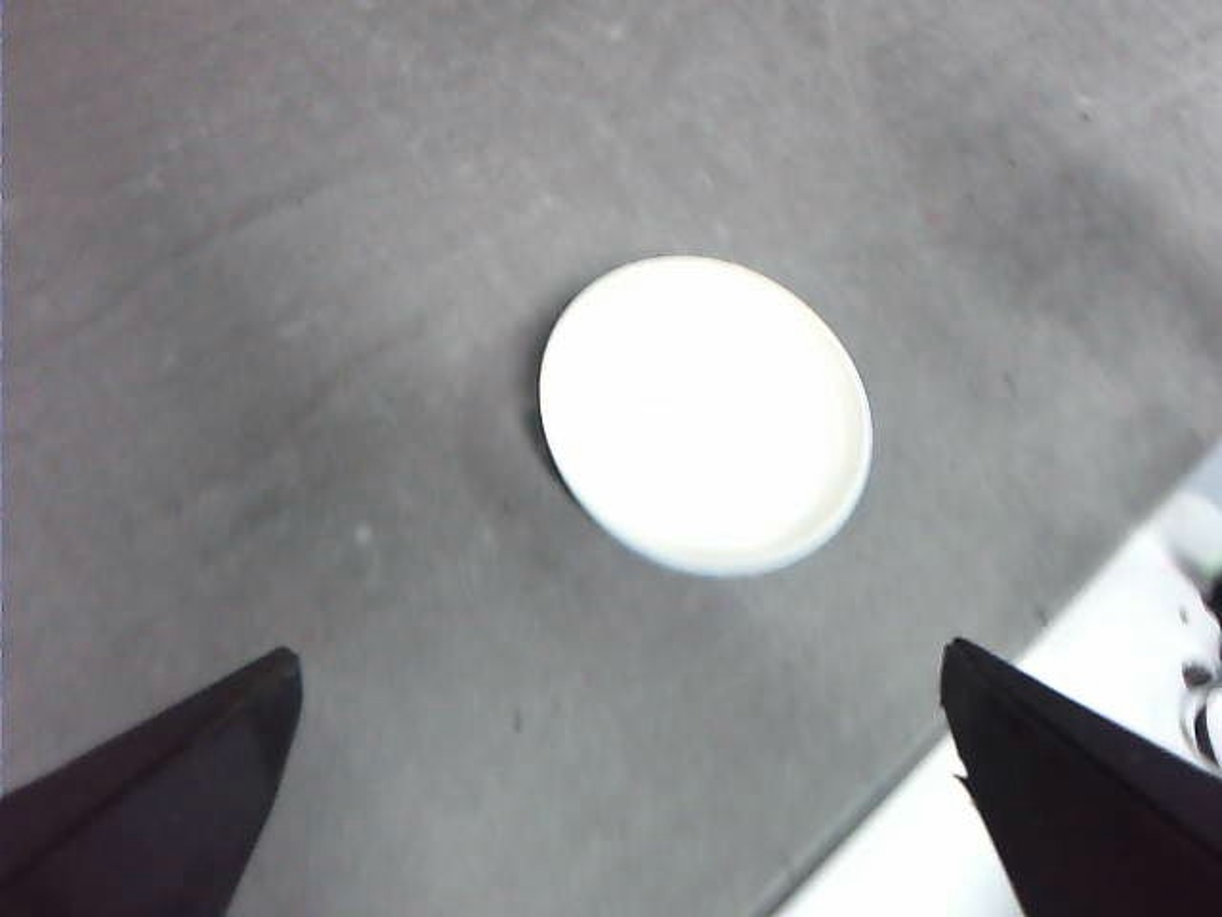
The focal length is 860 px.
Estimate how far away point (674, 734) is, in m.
0.470
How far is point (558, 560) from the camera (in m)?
0.493
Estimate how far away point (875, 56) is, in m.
0.668
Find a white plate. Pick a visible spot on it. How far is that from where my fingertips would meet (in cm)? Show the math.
Where the fingertips would meet: pixel (632, 667), depth: about 12.3 cm
White plate: pixel (707, 409), depth: about 52.9 cm
Forward = object depth - fingertip depth = 52.9 - 12.3 = 40.6 cm
Right of the fingertips: about 4.9 cm
Down from the fingertips: about -6.0 cm
Total distance = sqrt(forward^2 + right^2 + down^2) = sqrt(40.6^2 + 4.9^2 + (-6.0)^2) = 41.3 cm
